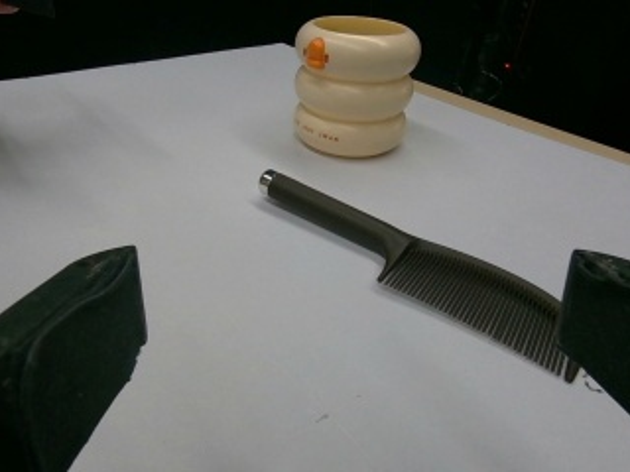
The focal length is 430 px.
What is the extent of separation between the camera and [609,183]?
359 millimetres

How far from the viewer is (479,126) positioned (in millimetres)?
447

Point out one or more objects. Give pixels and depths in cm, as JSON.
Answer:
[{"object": "teeth", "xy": [479, 299], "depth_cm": 23.2}]

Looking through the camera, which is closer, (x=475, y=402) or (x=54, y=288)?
(x=54, y=288)

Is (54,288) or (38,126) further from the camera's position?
(38,126)

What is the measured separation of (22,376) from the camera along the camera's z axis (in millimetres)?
51

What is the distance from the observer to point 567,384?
198 mm

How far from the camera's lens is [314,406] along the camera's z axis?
0.183m

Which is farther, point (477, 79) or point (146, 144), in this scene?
point (477, 79)

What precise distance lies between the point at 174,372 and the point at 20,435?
0.148m

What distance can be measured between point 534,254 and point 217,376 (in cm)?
21.0

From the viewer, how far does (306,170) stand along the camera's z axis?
352mm

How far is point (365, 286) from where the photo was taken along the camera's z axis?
245mm

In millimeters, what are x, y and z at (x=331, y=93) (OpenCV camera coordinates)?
(13, -112, 335)

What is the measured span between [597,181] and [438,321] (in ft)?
0.790

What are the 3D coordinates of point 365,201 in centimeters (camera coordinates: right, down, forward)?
(3.7, -2.6, 31.7)

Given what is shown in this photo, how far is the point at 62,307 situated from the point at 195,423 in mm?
133

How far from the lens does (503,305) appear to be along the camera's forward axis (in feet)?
0.752
